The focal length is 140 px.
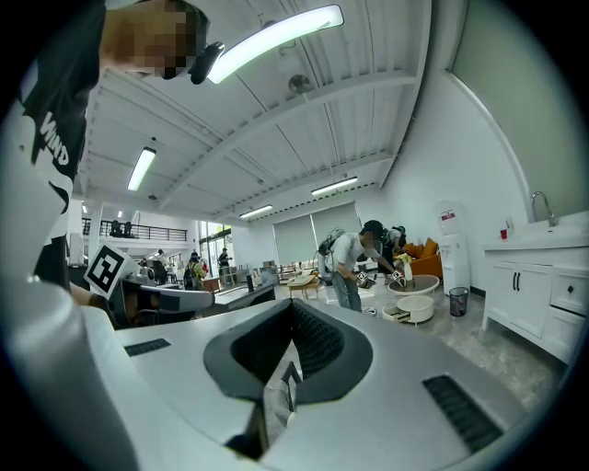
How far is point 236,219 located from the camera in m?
5.066

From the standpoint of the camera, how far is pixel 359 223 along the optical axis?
14.567 feet

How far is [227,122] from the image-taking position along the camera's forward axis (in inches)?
58.21

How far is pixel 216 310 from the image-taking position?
106.2 cm

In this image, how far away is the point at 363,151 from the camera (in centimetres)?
257.2

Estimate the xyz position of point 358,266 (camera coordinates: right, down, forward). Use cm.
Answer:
(213.2, 109.6, 438.7)

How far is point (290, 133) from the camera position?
6.389 feet

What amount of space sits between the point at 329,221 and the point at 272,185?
94.27 inches

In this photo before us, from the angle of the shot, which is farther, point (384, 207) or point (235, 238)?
point (235, 238)

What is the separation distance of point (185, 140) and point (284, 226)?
4153 mm

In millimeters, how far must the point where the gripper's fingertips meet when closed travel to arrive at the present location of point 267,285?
1656

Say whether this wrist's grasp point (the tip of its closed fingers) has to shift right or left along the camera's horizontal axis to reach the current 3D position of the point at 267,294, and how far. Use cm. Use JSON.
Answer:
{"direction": "left", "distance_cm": 32.8}

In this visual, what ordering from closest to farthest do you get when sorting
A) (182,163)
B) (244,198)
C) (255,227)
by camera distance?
(182,163), (244,198), (255,227)

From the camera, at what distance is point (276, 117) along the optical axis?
139.0cm

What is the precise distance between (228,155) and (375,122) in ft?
8.538

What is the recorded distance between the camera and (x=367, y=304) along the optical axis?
6.659 ft

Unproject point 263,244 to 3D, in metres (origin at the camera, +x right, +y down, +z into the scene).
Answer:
(-1.236, 0.406, 5.341)

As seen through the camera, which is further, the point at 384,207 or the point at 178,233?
the point at 178,233

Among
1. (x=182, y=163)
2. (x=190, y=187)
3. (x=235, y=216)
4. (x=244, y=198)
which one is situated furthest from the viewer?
(x=235, y=216)

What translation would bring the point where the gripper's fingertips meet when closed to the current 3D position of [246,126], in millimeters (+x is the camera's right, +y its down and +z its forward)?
(-661, -1519, 1451)

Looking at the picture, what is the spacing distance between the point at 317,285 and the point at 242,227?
161.58 inches

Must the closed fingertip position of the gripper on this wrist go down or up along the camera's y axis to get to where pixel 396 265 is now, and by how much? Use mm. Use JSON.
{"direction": "down", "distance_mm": 671}

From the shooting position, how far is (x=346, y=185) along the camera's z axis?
4159 millimetres

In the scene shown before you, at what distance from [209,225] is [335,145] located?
5.642 meters

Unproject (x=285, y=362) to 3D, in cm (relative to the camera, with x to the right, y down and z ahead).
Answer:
(-9.4, 128.6, 108.6)

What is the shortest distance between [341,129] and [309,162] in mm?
985

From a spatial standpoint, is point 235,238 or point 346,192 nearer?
point 346,192
